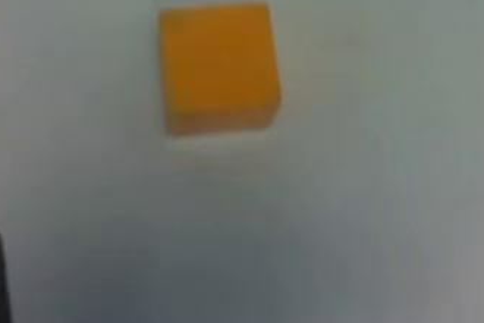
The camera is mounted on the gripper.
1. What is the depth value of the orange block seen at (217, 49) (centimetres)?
The orange block seen at (217, 49) is at a depth of 30.9 cm.
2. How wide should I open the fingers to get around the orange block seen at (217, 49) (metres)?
The width of the orange block seen at (217, 49) is 0.039 m.
